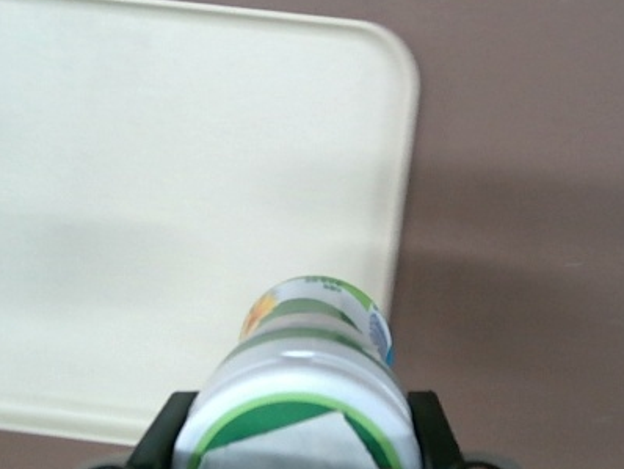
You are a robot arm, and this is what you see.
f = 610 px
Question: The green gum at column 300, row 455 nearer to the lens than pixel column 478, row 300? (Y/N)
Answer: Y

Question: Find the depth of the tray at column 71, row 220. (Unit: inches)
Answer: 14.3 in

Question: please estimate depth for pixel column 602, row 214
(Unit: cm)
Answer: 33.6 cm

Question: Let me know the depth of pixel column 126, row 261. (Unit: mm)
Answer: 368 mm

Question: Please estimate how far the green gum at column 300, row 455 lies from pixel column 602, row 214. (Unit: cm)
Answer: 27.4 cm

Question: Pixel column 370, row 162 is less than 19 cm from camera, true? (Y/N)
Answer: N

